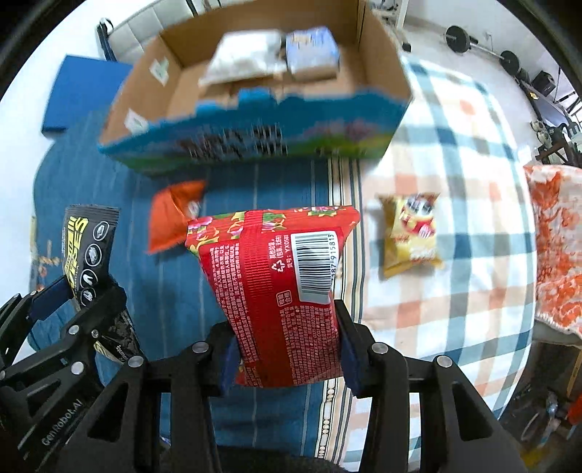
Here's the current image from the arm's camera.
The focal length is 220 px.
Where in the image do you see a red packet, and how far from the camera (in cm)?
column 273, row 291, 8.4cm
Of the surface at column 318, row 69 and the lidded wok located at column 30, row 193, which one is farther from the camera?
This photo doesn't show any lidded wok.
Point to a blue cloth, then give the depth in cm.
column 153, row 291, 27.6cm
